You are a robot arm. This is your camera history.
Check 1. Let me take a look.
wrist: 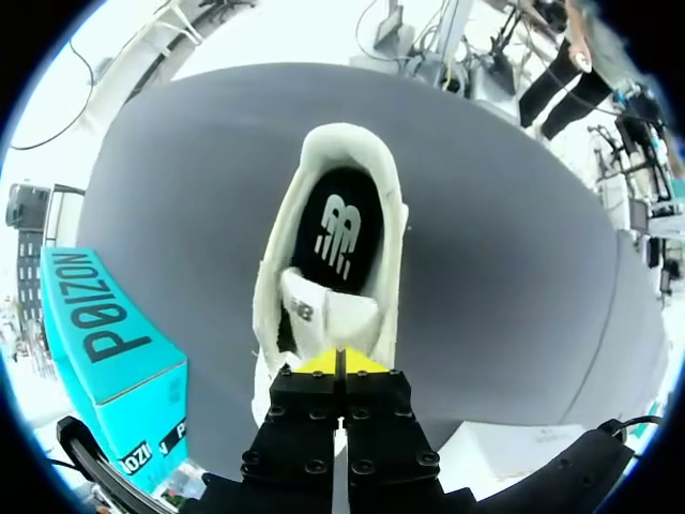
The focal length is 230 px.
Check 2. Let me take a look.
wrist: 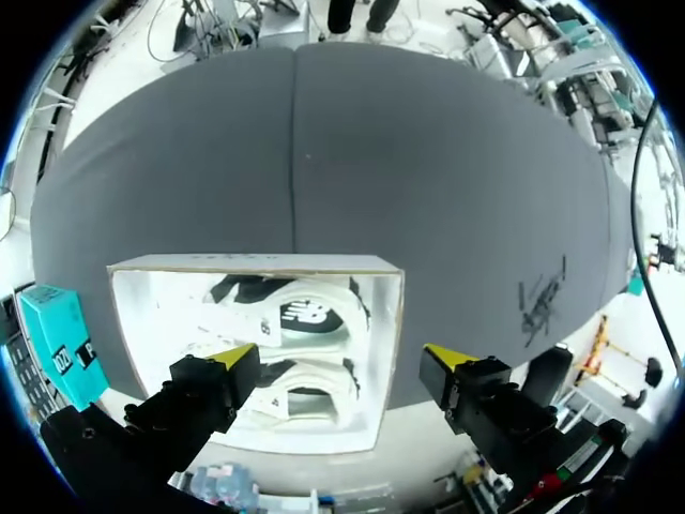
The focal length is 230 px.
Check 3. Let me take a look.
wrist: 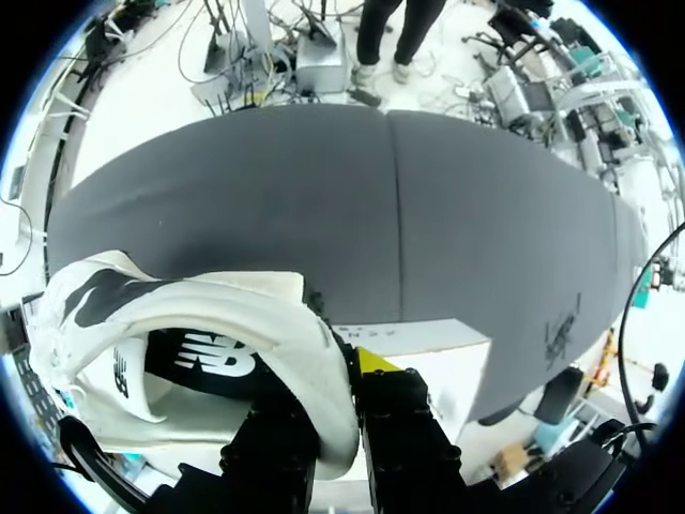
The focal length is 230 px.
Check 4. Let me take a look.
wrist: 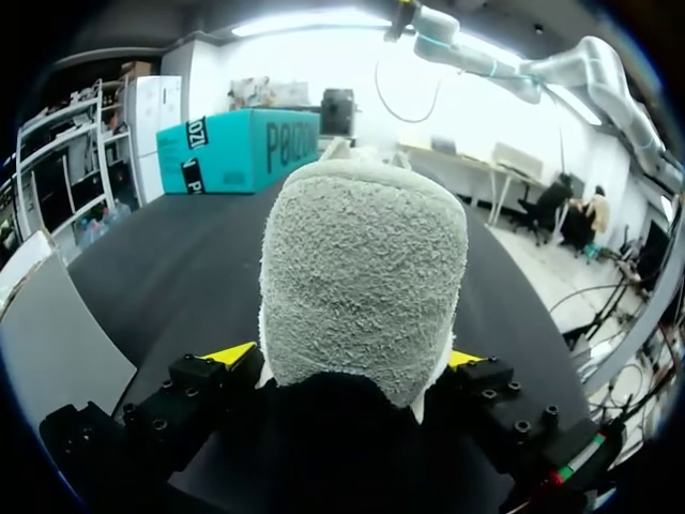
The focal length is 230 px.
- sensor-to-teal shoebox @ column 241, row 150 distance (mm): 323
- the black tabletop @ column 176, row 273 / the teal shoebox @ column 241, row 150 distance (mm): 248
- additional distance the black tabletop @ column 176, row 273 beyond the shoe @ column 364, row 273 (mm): 123
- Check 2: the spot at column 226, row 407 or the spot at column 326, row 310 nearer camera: spot at column 226, row 407
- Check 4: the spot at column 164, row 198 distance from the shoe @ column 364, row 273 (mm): 540
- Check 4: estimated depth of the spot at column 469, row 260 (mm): 243
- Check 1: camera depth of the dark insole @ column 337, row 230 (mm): 166
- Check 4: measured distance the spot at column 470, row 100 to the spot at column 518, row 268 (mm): 3309
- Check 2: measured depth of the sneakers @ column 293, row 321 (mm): 269
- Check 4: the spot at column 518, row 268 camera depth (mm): 240
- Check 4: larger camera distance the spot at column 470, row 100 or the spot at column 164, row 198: spot at column 470, row 100
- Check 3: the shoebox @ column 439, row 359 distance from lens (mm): 261
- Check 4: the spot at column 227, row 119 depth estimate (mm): 290
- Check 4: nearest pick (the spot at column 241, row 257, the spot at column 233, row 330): spot at column 233, row 330
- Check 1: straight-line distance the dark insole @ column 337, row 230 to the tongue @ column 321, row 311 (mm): 73
